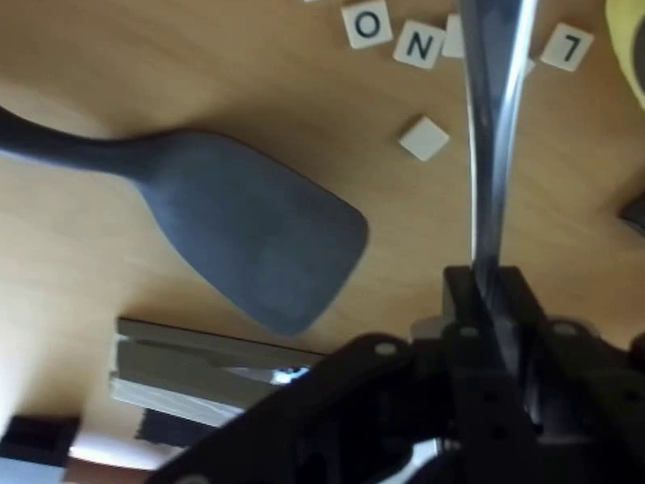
Tell me whether the spatula at (254, 221) is closer to the camera than pixel (621, 9).
No.
depth of pixel (363, 320)
Reply in plain English.
Roughly 388 millimeters.
Need to know the nearer one: pixel (514, 273) or pixel (136, 332). Reply in plain English.
The closer one is pixel (514, 273).
